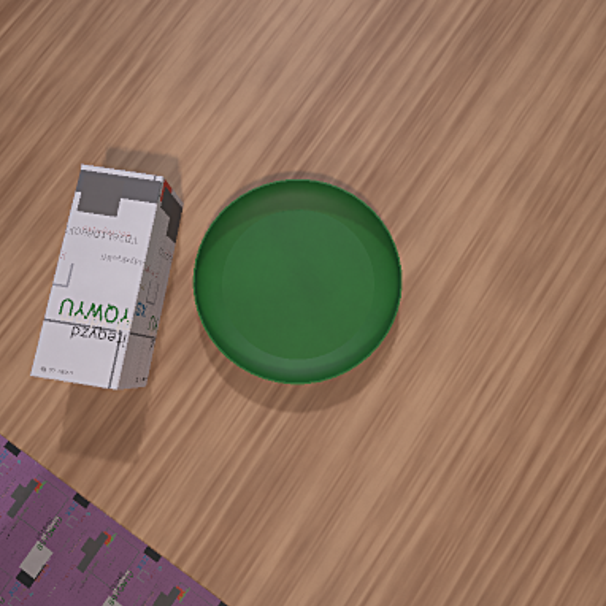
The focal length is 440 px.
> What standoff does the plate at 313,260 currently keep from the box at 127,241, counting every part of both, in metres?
0.03 m
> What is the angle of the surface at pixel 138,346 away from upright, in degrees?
0°
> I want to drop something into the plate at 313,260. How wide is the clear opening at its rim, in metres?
0.17 m
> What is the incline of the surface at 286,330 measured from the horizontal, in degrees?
0°
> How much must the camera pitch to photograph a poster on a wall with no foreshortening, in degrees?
82°
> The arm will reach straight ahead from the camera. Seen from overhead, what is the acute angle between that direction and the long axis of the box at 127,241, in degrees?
14°
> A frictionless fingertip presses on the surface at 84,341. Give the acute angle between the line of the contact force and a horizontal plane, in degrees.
90°
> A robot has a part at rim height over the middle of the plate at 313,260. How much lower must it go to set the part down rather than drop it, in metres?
0.02 m
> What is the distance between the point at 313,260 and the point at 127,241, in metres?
0.15 m
